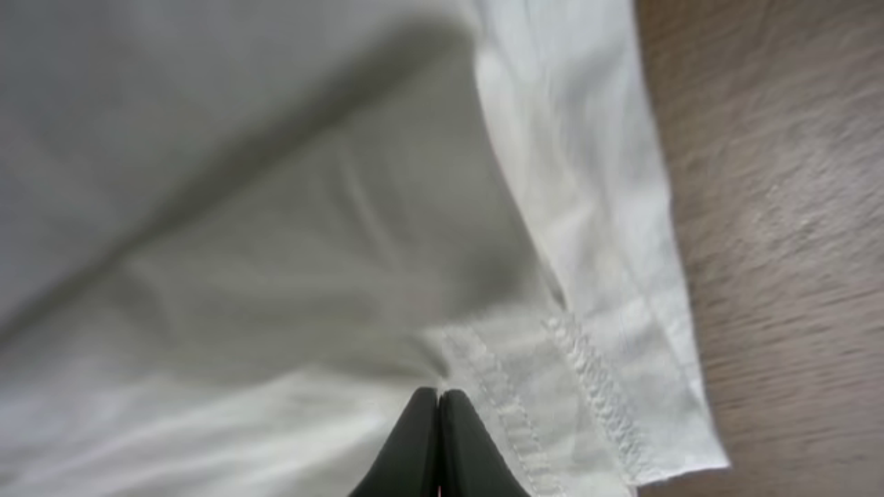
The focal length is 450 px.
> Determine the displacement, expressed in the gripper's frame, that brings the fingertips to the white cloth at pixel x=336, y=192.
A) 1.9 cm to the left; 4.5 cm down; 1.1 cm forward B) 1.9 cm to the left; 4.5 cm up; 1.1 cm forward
B
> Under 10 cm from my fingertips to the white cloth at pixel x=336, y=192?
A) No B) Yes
B
